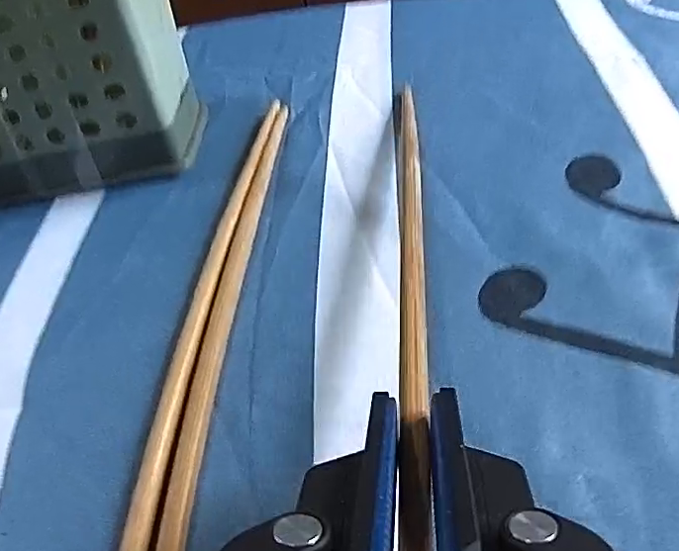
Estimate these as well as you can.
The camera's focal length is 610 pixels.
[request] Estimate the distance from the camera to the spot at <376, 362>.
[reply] Around 0.179 meters.
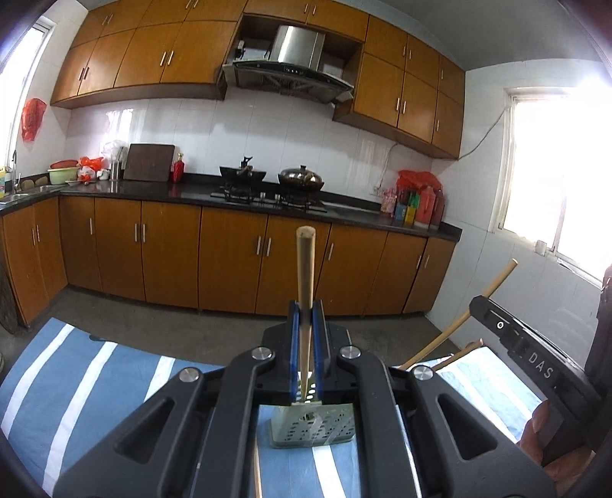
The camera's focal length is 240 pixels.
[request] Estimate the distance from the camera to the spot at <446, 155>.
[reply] Around 1.724 meters.
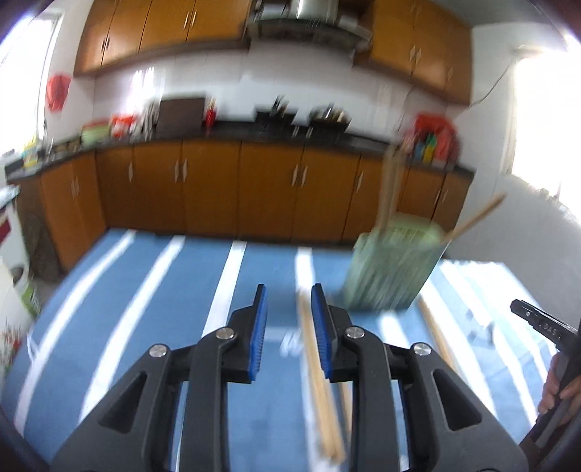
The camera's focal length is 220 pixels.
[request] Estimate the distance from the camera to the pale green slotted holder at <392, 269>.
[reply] Around 0.288 meters.
